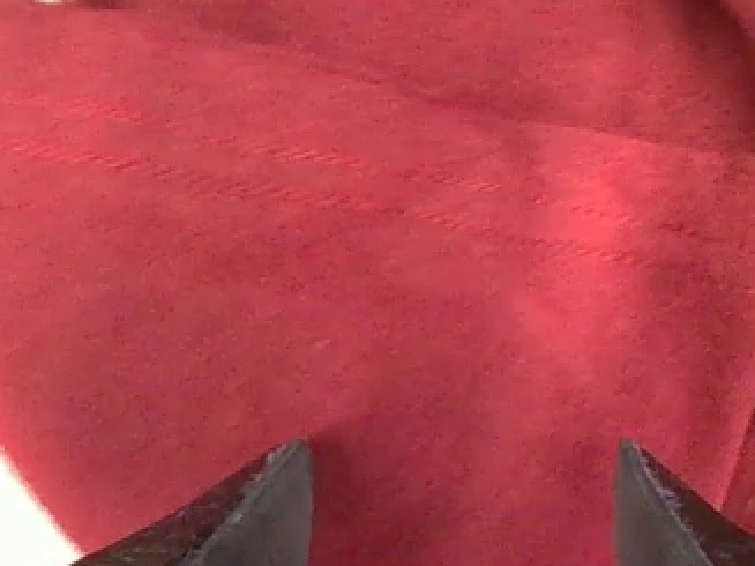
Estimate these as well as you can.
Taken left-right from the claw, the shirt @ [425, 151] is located 0.006 meters left.
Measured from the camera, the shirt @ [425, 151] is 0.152 meters away.
